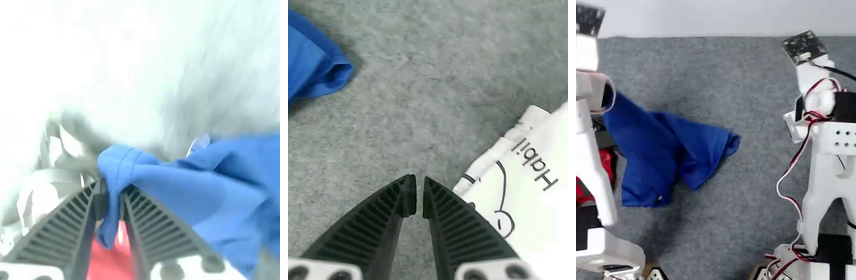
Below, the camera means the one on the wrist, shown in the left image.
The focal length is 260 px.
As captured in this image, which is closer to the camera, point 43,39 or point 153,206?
point 153,206

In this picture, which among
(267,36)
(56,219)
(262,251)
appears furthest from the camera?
(267,36)

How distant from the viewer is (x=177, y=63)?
325mm

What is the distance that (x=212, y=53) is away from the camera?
1.052 feet

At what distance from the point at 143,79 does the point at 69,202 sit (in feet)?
0.799

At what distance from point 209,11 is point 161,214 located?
303 mm

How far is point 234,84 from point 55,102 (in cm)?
22.2

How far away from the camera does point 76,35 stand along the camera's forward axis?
1.144 feet

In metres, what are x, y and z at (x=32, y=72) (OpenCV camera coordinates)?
(-0.144, -0.092, 0.350)

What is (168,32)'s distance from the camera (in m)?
0.332

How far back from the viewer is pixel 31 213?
0.299 meters

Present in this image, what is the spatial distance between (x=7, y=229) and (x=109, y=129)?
0.162m

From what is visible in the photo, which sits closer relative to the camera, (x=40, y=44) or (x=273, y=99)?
(x=273, y=99)

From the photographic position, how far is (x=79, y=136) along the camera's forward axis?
0.316m

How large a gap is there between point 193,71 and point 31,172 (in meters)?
0.227

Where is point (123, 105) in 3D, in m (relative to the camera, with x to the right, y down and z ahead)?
(-0.021, -0.043, 0.327)

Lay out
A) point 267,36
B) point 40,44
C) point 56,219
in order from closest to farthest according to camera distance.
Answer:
point 56,219, point 267,36, point 40,44

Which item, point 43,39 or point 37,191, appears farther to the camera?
point 43,39

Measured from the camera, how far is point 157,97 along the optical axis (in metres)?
0.322

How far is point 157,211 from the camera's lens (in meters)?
0.103

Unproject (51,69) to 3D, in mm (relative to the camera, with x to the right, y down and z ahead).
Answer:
(-119, -94, 347)

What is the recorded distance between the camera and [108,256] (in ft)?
0.868

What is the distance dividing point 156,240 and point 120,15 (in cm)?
32.3
